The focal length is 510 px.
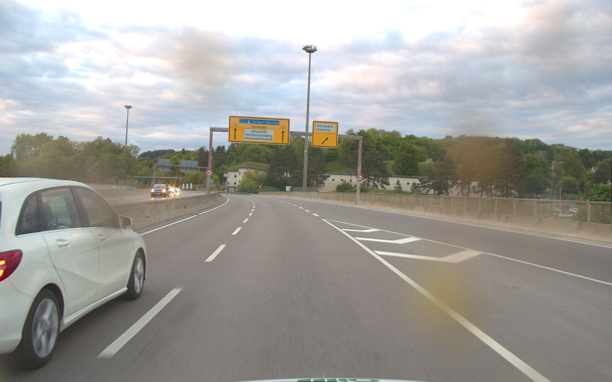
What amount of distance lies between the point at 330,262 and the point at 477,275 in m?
2.96

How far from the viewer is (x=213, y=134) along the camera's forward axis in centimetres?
4861

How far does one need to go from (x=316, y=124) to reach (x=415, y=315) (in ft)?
144

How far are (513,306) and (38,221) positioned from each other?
19.1ft

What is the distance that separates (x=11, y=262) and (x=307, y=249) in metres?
9.43

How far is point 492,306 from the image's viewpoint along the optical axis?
22.7ft

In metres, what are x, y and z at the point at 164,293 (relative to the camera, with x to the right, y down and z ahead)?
(-2.13, 1.47, 7.49)

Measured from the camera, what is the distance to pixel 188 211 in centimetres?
2820

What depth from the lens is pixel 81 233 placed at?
548cm

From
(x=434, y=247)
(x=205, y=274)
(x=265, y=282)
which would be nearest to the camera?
(x=265, y=282)

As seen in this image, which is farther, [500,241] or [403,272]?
[500,241]

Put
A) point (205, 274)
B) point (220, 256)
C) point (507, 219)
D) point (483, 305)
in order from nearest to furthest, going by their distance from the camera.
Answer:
1. point (483, 305)
2. point (205, 274)
3. point (220, 256)
4. point (507, 219)

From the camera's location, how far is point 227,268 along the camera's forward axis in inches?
384

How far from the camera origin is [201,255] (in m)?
11.6

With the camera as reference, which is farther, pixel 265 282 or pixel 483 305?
pixel 265 282

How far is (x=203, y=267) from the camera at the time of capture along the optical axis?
9948mm

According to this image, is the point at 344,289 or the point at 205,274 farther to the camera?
the point at 205,274

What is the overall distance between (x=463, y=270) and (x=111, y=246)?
6564 millimetres

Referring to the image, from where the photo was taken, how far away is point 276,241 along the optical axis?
14745mm

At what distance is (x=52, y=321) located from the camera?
4516mm

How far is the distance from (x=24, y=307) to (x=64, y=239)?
1013mm

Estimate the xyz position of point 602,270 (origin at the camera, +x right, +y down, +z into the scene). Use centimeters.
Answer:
(577, 156, 1018)

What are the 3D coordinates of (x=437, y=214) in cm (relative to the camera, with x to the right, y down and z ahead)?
(732, 145, 2991)
